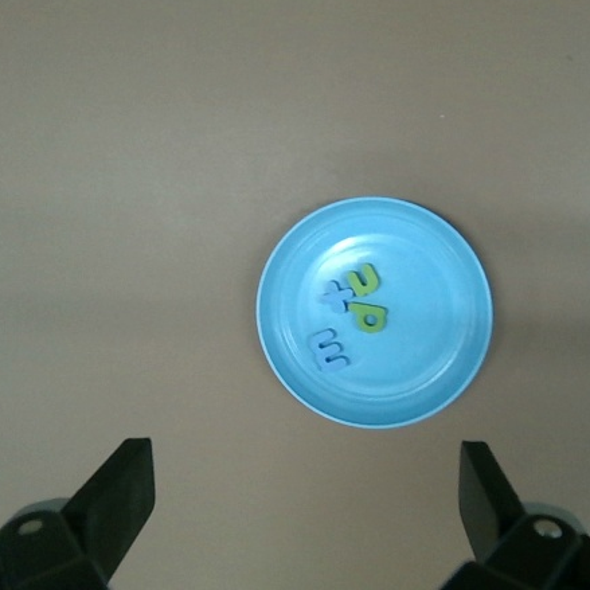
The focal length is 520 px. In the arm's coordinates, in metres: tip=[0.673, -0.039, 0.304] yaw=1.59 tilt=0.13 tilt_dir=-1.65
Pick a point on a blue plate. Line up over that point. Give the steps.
Blue plate: at (375, 307)
Spot straight below the gripper: (371, 317)
Offset right in the picture ≈ 0.004 m
Offset up in the picture ≈ 0.009 m
Picture right, in the arm's axes = (cos(yaw), sin(yaw)) = (cos(1.59), sin(1.59)) = (-0.019, 1.000)
Picture up, in the arm's axes = (-sin(yaw), cos(yaw)) = (-1.000, -0.019)
Move = offset right · picture right + offset up · picture up = 0.004 · (-0.019, 1.000) + 0.009 · (-1.000, -0.019) = (-0.009, 0.004) m
New position = tip + move = (0.673, -0.039) + (-0.009, 0.004) = (0.664, -0.035) m
Distance to move = √((-0.009)² + 0.004²) = 0.010 m
Lined up to begin with (within 0.02 m)? 0.010 < 0.02, so yes
